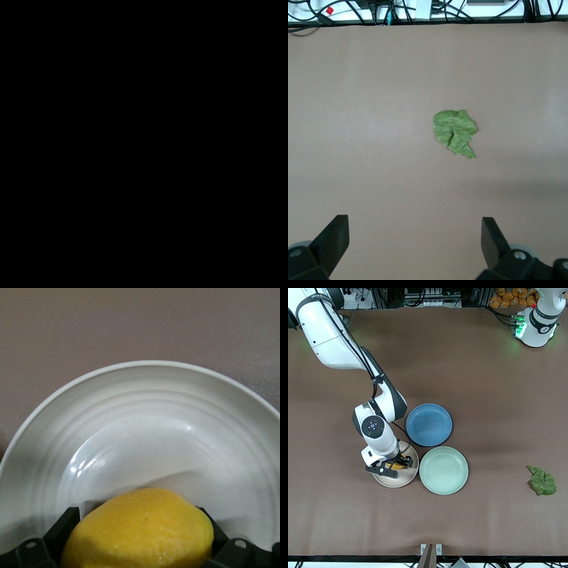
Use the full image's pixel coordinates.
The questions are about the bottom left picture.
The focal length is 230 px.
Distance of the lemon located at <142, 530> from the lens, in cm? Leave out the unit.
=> 10.4
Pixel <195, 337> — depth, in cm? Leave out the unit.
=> 14.5
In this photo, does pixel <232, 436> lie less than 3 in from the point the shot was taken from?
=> no
